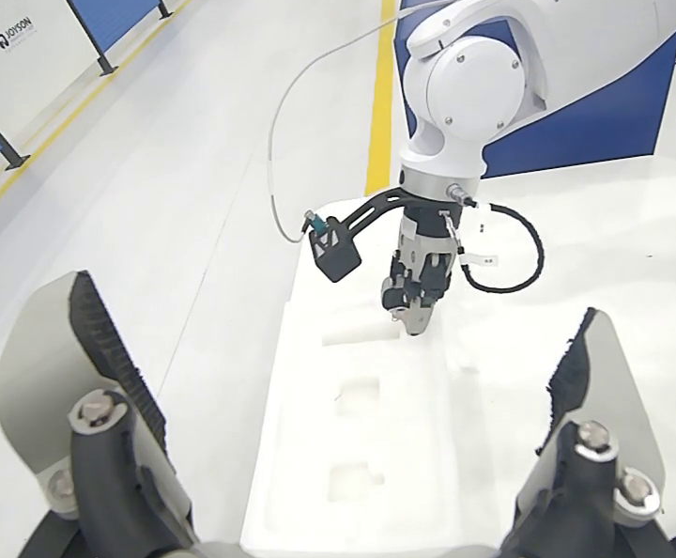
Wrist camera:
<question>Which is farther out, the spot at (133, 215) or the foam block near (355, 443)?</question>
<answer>the spot at (133, 215)</answer>
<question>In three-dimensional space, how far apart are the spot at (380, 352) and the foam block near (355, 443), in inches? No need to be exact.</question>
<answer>approximately 4 inches</answer>
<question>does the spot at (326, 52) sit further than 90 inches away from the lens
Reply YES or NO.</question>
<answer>YES</answer>
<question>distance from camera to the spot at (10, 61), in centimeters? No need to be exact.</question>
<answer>approximately 307 centimeters</answer>
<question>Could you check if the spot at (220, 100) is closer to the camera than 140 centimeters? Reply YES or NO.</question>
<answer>NO</answer>
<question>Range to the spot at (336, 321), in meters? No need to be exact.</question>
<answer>approximately 0.57 meters</answer>
